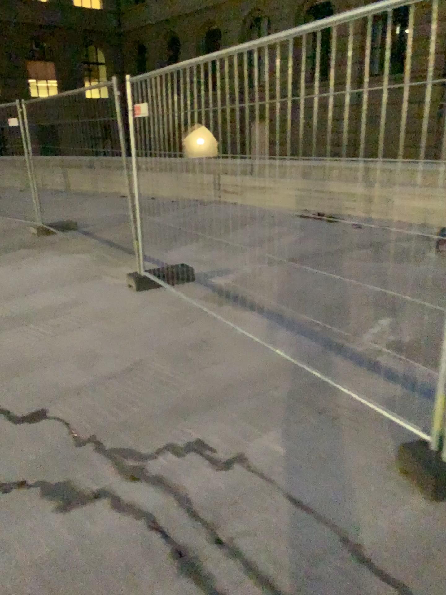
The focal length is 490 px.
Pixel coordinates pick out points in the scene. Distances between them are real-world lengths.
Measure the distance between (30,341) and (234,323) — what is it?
159 centimetres

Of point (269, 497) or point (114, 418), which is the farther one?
point (114, 418)

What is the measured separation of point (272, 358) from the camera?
11.0 ft

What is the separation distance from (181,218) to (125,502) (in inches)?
95.2

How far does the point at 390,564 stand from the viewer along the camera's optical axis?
1.73 m

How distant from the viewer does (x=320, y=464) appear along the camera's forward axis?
2.27 m

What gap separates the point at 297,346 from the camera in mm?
3475

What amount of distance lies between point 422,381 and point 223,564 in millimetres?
1760

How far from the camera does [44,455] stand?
2416 millimetres

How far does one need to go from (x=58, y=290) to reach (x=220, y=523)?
11.7 ft

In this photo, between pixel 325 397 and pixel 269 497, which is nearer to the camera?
pixel 269 497

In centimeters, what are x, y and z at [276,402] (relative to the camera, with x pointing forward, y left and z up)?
(282, -31, -64)

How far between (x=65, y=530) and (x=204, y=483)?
1.98 ft

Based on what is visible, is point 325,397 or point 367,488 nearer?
point 367,488

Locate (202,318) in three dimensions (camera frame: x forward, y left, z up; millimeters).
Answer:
(4066, 166, -228)

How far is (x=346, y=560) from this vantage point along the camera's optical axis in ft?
5.77

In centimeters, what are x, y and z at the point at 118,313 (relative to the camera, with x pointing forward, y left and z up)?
(424, 90, -20)

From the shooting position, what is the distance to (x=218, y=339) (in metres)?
3.67

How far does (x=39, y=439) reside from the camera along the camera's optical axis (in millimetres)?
2547

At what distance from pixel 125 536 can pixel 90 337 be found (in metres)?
2.09

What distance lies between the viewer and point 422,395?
108 inches
